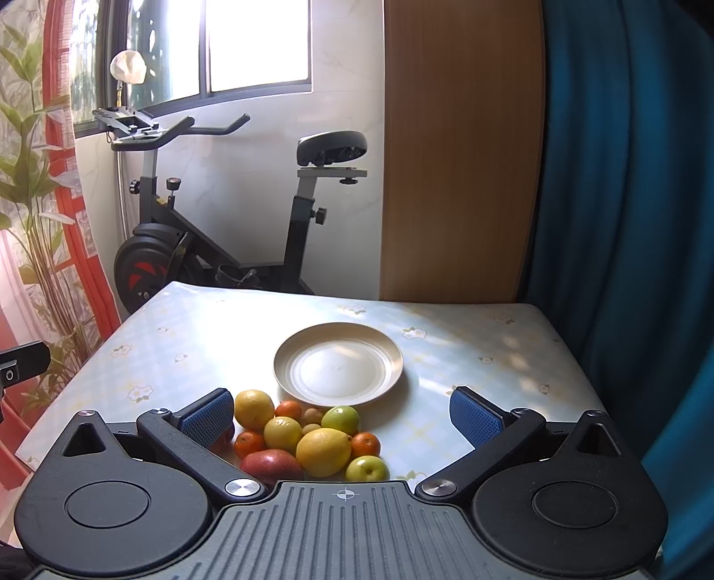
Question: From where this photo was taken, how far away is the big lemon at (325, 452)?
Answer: 0.340 meters.

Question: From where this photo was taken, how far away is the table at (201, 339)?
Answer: 0.593 meters.

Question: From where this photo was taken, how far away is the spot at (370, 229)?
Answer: 1.254 meters.

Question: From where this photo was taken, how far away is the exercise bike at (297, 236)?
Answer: 1.017 meters.

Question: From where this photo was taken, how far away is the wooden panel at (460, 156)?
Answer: 0.554 meters.

